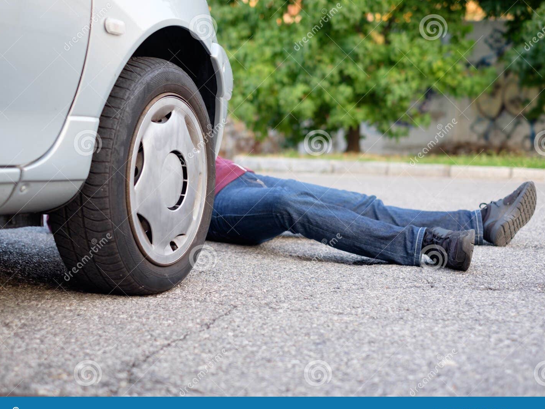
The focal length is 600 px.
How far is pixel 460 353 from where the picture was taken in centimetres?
157

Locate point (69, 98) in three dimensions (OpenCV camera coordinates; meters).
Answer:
(-0.57, -0.30, 1.68)

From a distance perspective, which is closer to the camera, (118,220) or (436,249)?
(118,220)

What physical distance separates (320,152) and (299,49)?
2.51m

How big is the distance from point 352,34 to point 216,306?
369 inches

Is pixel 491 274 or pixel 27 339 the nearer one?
pixel 27 339

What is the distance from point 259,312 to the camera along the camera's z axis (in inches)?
76.0

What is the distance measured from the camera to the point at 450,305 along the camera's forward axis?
2031 millimetres

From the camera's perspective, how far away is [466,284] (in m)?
2.36

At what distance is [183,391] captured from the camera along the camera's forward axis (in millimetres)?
1363

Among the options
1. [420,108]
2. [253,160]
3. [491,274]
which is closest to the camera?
[491,274]

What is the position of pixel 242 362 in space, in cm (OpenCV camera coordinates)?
(-8, 40, 151)

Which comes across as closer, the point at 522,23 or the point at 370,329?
the point at 370,329

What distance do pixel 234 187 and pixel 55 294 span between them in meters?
1.13

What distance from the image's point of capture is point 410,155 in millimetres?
12449

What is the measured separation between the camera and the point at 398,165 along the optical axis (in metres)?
9.06

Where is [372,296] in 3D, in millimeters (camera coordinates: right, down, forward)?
(357, 327, 2151)

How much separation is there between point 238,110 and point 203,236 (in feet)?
29.5

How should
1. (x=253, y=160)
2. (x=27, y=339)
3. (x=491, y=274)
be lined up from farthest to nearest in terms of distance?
1. (x=253, y=160)
2. (x=491, y=274)
3. (x=27, y=339)

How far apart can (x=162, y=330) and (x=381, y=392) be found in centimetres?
68

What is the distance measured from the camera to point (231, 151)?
45.5ft

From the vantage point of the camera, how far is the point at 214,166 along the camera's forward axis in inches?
91.8
